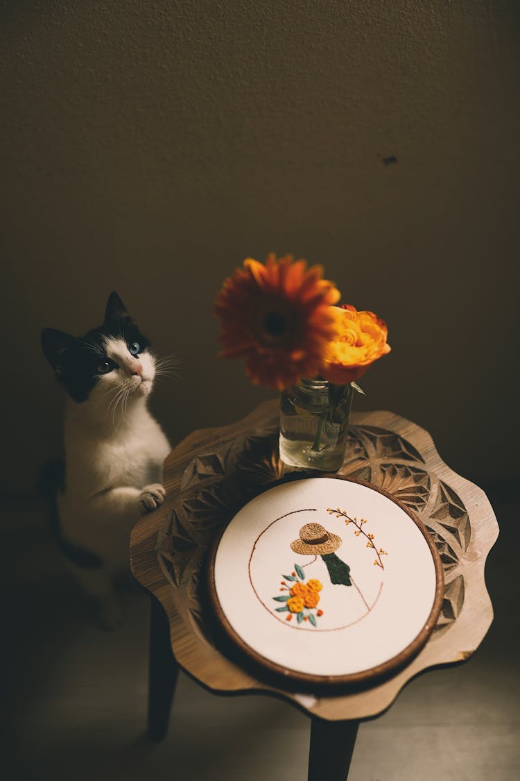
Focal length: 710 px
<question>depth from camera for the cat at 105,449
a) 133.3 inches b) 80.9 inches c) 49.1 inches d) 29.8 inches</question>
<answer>d)</answer>
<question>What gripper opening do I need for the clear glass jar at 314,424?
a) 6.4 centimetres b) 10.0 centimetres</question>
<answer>a)</answer>
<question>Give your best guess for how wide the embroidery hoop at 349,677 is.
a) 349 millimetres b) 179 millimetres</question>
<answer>b)</answer>
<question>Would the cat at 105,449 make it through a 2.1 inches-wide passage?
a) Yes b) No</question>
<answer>b)</answer>
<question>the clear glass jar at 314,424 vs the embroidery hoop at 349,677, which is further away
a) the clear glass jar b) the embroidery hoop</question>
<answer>a)</answer>
